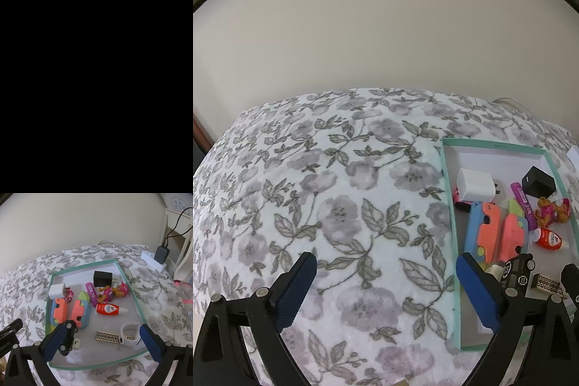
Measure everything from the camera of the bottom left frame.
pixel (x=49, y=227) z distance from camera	0.375 metres
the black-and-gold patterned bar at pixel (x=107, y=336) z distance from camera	0.171 metres
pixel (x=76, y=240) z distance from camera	0.456 metres
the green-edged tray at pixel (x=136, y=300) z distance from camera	0.206 metres
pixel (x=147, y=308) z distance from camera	0.216 metres
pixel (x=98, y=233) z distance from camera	0.426 metres
